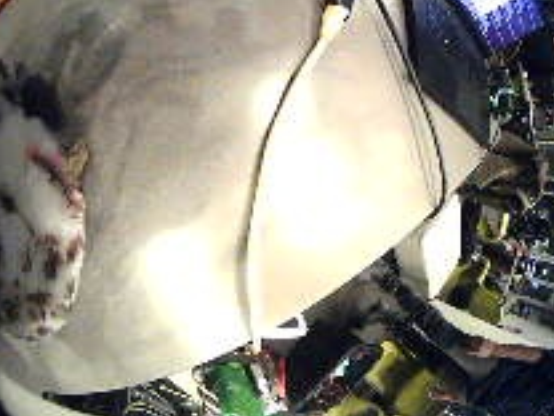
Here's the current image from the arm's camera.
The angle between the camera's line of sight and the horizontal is 66 degrees.
